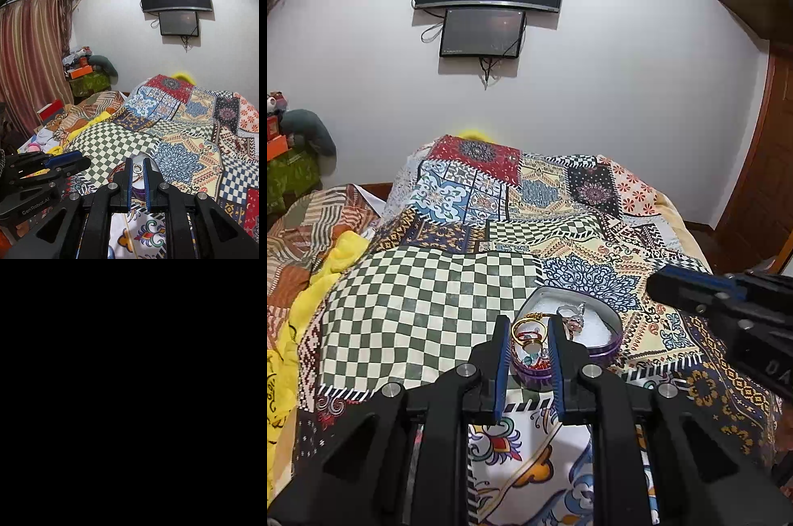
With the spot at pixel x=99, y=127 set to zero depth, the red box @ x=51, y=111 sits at 65.9 centimeters.
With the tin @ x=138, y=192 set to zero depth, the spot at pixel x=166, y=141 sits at 12.0 centimeters.
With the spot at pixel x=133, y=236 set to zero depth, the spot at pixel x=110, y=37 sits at 116.7 centimeters.
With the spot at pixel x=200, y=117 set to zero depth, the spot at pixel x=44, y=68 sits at 83.0 centimeters.
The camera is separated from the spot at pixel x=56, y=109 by 108.0 centimeters.
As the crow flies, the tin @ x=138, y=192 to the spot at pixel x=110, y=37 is 176.2 centimeters.
